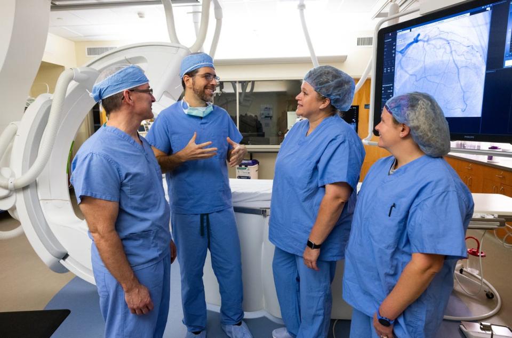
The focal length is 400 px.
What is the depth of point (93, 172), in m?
1.514
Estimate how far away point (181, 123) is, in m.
2.125
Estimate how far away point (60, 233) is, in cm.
245.6
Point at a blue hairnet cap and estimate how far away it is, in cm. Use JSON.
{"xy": [422, 121], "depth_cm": 142.7}
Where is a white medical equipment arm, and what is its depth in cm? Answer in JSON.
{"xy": [53, 181], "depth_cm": 245.9}
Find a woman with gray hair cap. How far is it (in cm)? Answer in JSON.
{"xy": [407, 226], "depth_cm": 145.3}
